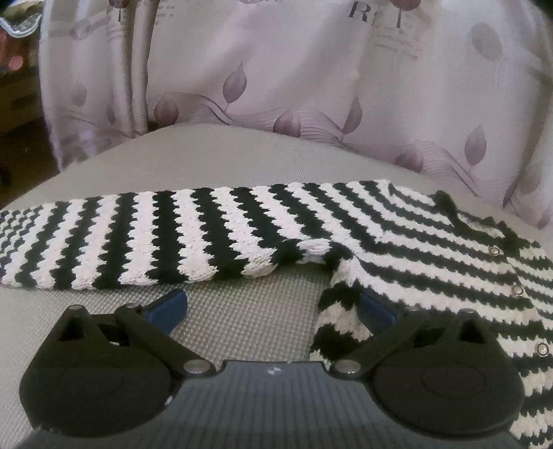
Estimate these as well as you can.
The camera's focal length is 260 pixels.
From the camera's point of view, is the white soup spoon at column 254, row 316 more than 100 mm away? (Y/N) no white soup spoon visible
